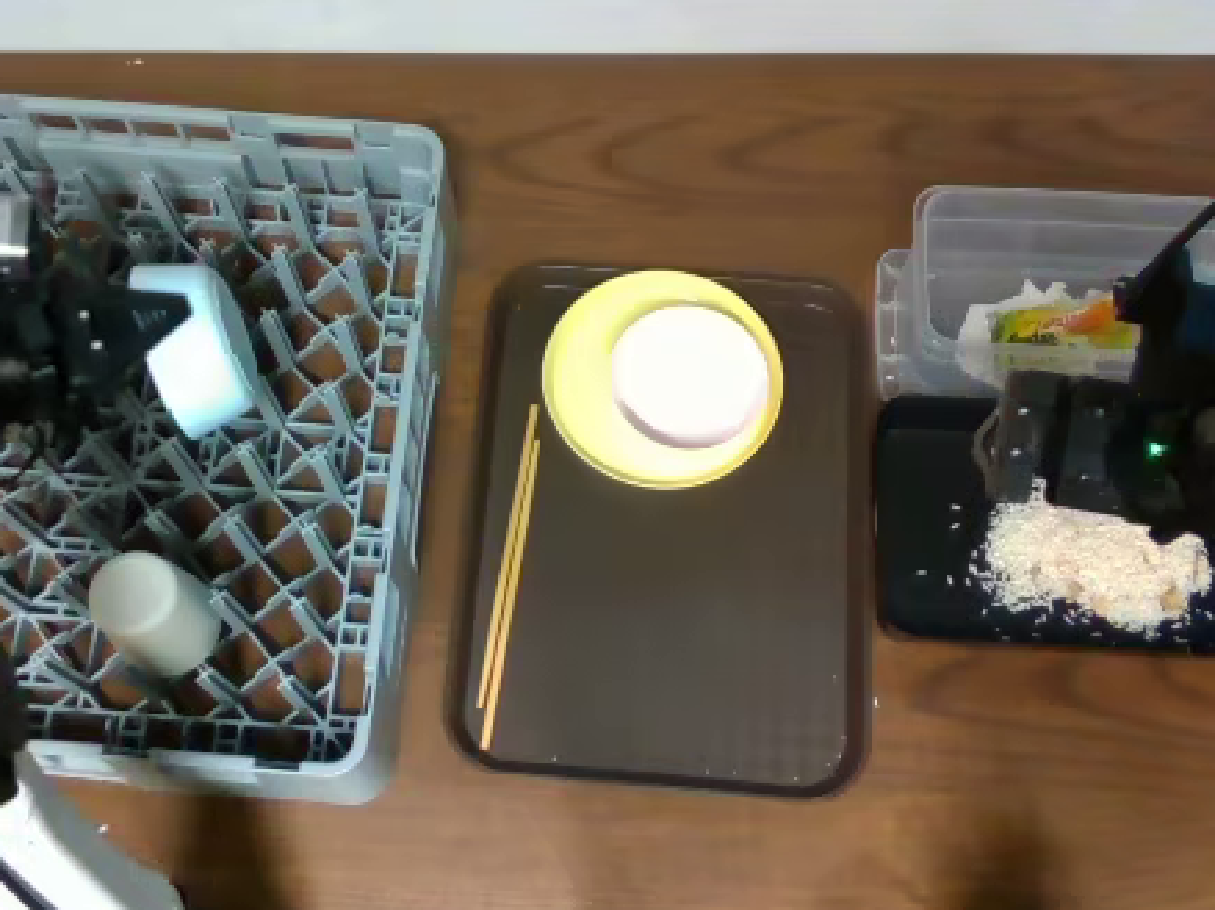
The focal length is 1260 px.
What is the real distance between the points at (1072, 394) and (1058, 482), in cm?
4.4
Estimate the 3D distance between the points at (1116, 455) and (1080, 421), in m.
0.023
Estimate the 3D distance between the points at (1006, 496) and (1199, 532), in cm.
9.4
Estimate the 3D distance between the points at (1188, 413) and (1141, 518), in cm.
7.2
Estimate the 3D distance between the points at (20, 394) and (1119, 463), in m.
0.600
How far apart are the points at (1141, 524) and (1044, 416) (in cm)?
7.2
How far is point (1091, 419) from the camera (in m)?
0.621
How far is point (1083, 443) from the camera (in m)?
0.621
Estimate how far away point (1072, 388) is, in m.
0.623
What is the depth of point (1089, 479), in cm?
62.2
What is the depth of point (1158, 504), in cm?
59.6
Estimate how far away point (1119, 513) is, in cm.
62.5
